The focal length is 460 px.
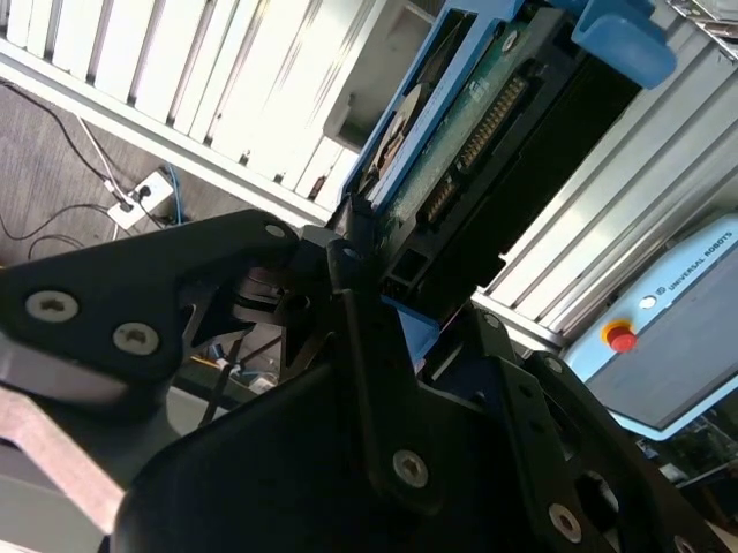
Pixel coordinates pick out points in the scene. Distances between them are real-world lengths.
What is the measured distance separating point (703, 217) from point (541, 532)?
0.556 metres

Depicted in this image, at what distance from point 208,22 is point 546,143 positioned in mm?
409

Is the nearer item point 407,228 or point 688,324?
point 407,228

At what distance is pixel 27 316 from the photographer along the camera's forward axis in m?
0.062

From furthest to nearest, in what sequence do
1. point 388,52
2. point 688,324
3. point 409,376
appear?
point 688,324, point 388,52, point 409,376

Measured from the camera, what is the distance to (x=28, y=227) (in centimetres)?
149.0

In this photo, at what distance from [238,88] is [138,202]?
1.110 metres

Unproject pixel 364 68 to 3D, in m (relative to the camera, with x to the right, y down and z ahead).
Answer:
(-0.002, -0.188, 0.417)

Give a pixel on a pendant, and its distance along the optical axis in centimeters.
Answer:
(657, 335), 54.1 centimeters

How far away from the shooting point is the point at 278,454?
6.5 cm

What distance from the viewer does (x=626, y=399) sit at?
0.603 meters

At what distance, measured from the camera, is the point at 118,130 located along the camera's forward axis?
18.12 inches

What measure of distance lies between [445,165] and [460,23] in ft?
0.253

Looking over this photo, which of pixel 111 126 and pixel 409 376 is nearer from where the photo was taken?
pixel 409 376

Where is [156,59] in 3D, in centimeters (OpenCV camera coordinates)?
(-19.8, -20.2, 42.6)

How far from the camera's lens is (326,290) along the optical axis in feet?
0.365

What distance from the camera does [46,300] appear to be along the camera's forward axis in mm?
66

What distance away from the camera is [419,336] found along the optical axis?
0.408 feet
